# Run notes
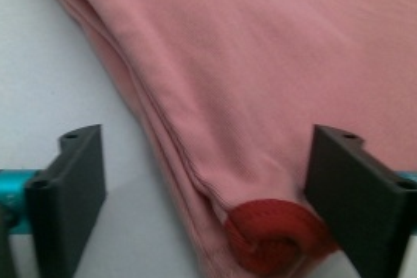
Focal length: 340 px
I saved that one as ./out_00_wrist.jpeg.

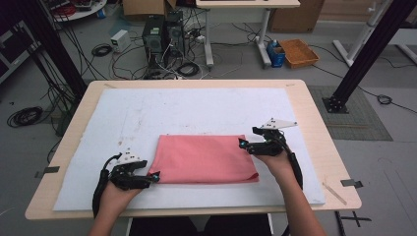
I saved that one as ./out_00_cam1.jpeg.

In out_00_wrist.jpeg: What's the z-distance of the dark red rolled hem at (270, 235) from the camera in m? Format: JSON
{"answer_m": 0.080}
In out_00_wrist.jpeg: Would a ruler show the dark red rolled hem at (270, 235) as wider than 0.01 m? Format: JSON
{"answer": true}
